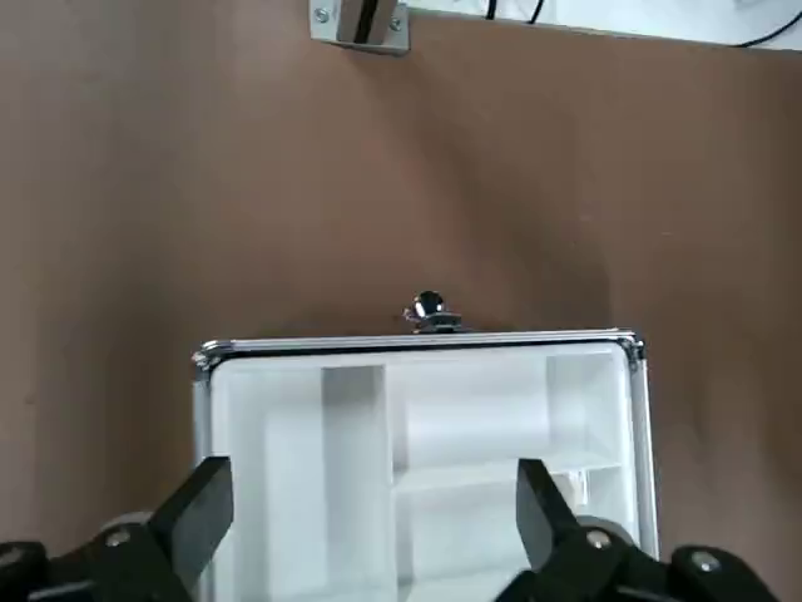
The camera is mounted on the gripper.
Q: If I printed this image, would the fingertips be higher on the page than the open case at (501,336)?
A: no
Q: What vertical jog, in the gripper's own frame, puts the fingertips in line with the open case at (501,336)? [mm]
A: 21 mm up
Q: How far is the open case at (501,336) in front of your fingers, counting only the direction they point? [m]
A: ~0.116 m
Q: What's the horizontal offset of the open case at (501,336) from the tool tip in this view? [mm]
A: 60 mm right
